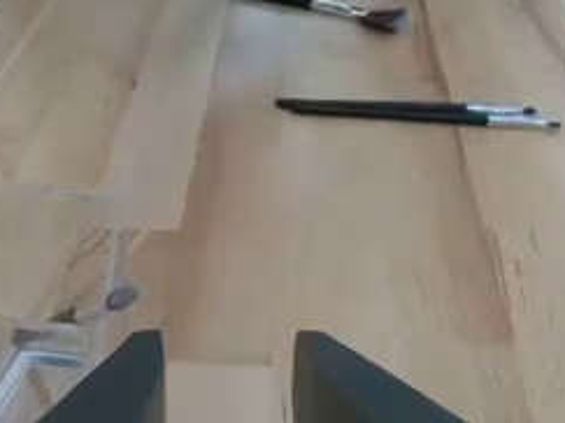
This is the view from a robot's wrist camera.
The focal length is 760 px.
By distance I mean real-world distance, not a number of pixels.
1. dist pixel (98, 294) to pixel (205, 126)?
Close to 0.139m.
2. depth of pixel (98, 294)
That's 0.318m.
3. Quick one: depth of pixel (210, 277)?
It's 0.329m away.
